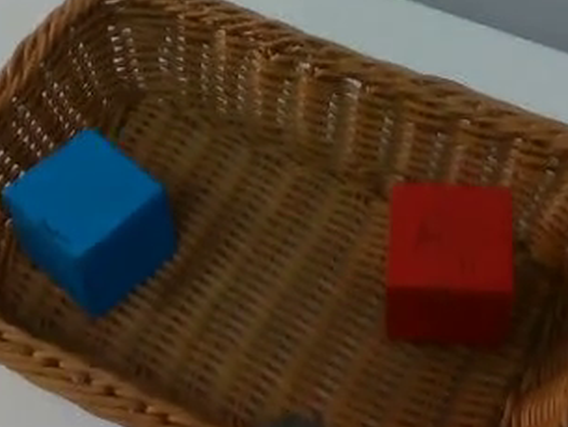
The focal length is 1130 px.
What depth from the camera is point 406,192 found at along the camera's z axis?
1.515 ft

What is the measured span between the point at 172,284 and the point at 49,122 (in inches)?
3.85

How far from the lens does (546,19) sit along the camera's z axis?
0.61 metres

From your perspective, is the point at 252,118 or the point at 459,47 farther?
the point at 459,47

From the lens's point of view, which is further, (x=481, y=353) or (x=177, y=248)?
(x=177, y=248)

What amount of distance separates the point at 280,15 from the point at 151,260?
0.17 m

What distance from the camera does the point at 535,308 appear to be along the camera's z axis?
487mm

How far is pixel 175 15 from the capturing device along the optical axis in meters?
0.53

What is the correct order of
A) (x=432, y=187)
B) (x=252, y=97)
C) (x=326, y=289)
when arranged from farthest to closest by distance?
(x=252, y=97) → (x=326, y=289) → (x=432, y=187)

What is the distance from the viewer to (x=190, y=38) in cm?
53.4

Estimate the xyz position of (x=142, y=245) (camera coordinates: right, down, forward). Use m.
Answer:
(-0.061, 0.014, 0.484)

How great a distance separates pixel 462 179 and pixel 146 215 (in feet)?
0.46

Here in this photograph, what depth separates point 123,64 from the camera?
551 mm

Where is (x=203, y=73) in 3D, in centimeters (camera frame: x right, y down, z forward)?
(-3.8, -6.7, 54.1)

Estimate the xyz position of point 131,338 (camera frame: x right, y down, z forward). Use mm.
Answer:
(-66, 54, 491)

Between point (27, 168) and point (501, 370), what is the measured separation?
0.23 m

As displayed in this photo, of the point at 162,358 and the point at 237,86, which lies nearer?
the point at 162,358

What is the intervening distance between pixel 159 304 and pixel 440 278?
5.16 inches

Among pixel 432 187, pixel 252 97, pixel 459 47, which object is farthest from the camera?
pixel 459 47

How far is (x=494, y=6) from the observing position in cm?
62.0

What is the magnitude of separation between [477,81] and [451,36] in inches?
1.28

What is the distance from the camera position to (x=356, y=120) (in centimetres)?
50.9

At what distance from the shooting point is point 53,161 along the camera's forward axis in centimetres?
48.1
